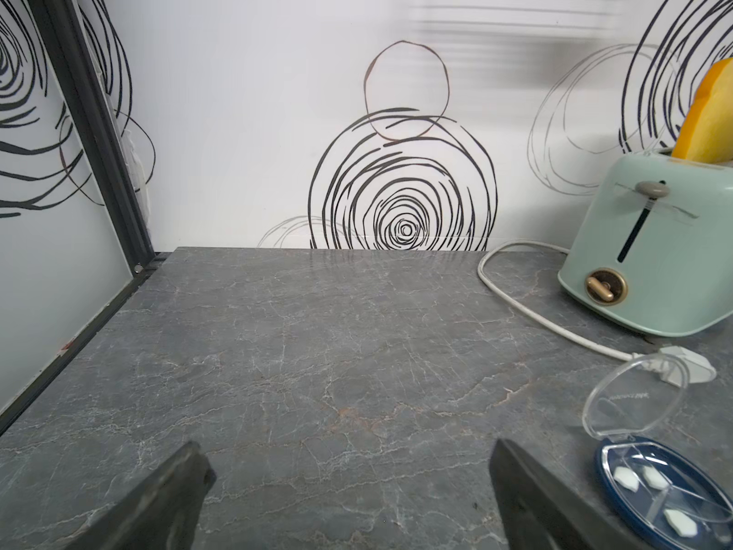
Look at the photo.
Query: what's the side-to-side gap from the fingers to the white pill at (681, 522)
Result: Right: 0.200 m
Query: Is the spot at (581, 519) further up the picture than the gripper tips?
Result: No
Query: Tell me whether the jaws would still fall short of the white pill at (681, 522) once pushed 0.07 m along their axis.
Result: No
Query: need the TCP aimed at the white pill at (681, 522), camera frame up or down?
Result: Down
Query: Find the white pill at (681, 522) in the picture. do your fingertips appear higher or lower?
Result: Higher
